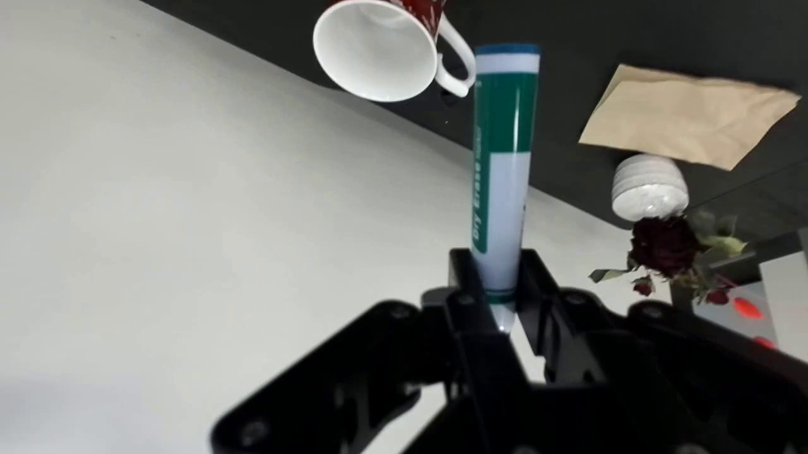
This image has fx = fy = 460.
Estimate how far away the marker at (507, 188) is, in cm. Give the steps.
Real size ≈ 1.7 cm
Edges: (472, 187), (527, 189)
Size in pixels = sqrt((527 - 472)^2 + (189 - 187)^2) = 55 px
Distance = focal length * real size / size in pixels = 460 * 1.7 / 55 = 14.2 cm
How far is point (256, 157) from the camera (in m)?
0.57
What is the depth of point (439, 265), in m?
0.64
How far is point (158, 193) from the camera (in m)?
0.51
